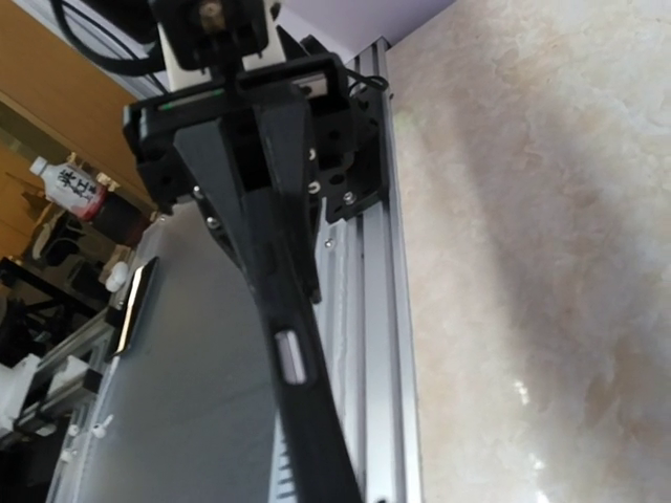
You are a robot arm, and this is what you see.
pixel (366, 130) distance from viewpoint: 531 millimeters.
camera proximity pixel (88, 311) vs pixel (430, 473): Pixel (430, 473).
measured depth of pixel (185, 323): 619 millimeters.
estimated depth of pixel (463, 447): 289 millimeters.
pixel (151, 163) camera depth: 221 millimeters.
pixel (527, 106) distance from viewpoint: 408 millimeters.
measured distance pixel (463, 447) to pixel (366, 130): 339 millimeters.
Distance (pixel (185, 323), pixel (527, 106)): 442 millimeters.
